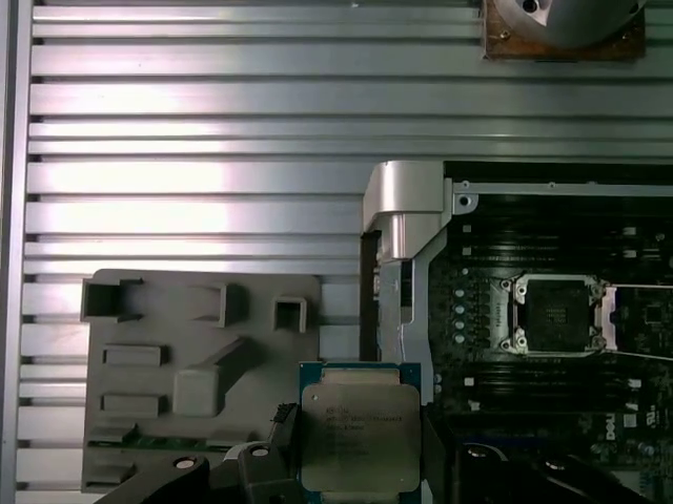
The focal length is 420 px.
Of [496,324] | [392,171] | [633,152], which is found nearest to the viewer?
[392,171]

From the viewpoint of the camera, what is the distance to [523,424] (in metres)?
0.375

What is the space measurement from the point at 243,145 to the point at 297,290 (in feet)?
0.500

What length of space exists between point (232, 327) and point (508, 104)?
1.138 ft

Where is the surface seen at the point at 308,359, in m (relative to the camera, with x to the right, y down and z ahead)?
(-0.025, 0.097, 0.395)

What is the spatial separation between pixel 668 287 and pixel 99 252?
0.544 metres

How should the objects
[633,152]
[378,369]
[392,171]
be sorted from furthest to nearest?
[633,152] → [392,171] → [378,369]

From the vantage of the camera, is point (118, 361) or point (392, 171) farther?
point (118, 361)

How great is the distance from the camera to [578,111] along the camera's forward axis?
16.15 inches

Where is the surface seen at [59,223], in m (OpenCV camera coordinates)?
(-0.273, -0.034, 0.408)

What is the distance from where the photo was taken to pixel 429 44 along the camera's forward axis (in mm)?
414

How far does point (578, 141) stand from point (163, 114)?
0.413m

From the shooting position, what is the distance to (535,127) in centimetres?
41.0

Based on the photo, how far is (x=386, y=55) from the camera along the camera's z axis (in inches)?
16.28

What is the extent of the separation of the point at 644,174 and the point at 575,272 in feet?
0.538

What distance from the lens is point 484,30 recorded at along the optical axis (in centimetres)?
40.8

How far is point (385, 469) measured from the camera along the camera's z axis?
14.7 cm

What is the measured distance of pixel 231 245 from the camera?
406mm

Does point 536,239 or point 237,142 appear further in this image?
point 237,142

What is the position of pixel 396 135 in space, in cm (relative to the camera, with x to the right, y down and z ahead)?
(6.1, -12.0, 41.0)

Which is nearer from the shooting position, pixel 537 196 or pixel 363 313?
pixel 537 196

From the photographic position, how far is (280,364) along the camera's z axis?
39.4cm

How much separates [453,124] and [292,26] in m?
0.189
